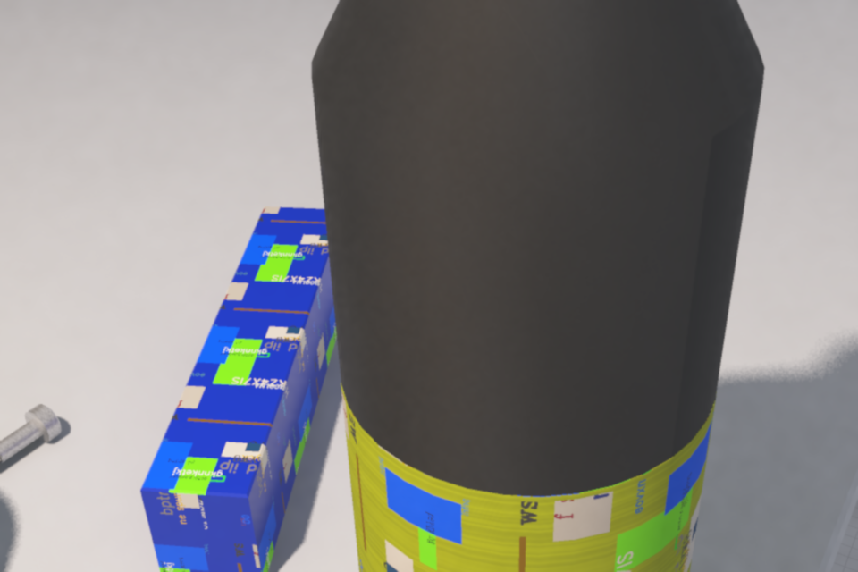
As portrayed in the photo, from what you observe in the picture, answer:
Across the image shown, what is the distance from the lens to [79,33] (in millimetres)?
822

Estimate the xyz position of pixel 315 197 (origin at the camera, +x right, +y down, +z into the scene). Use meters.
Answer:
(-0.062, -0.048, 0.635)

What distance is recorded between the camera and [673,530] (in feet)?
0.873

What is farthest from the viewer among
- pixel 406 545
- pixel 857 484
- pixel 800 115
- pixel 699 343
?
pixel 800 115

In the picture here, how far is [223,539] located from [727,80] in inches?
10.47

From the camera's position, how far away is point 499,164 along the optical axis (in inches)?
7.71

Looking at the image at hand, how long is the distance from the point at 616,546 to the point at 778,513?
20.9cm

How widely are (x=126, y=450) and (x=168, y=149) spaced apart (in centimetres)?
25.3

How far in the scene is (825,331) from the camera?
1.733 feet

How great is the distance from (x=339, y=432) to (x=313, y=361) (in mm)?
31

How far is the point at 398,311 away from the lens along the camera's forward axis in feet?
0.738

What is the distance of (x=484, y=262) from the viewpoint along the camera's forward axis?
208 millimetres

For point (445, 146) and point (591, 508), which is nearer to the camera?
point (445, 146)

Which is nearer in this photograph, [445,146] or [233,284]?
[445,146]

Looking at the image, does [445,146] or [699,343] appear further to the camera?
[699,343]

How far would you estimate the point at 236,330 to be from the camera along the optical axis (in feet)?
1.527

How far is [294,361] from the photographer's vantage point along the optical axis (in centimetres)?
45.1

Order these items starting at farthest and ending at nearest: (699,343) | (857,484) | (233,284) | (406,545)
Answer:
(233,284) > (857,484) > (406,545) > (699,343)

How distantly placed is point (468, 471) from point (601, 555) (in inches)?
1.52

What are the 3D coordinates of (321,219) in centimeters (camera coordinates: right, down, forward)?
(-4.9, -3.0, 53.0)

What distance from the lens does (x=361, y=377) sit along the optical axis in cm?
24.8

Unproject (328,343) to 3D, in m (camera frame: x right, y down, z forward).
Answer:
(-0.044, 0.025, 0.516)

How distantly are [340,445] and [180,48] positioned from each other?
41.3cm
